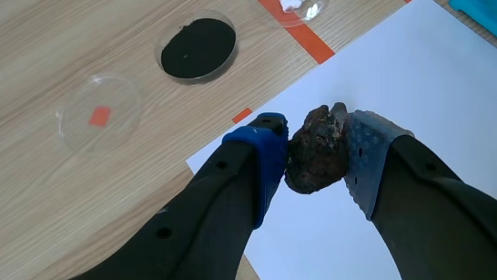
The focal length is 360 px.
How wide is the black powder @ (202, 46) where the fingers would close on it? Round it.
I'd estimate 3 inches.
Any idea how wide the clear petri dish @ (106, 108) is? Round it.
The clear petri dish @ (106, 108): about 4 inches.
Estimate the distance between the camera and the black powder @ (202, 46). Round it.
Looks like 15 inches.
